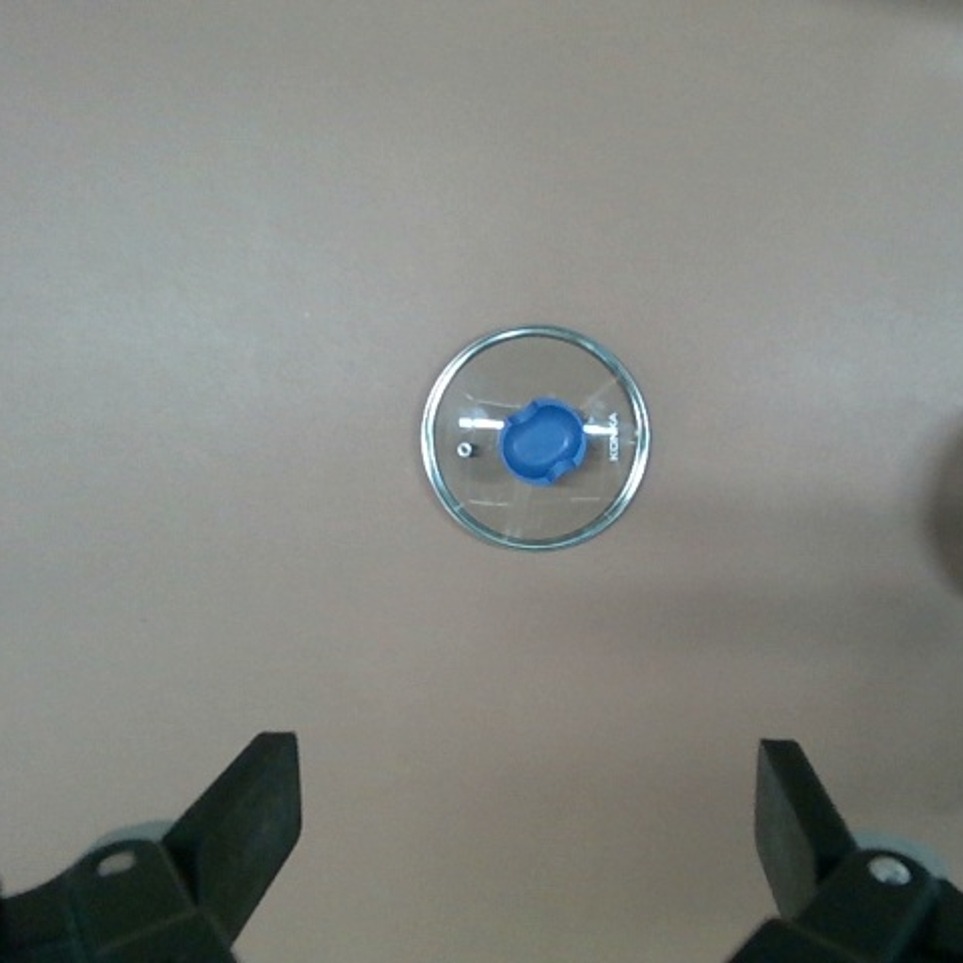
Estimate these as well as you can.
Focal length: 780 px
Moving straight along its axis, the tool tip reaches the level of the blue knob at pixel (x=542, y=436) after 39.1 cm.
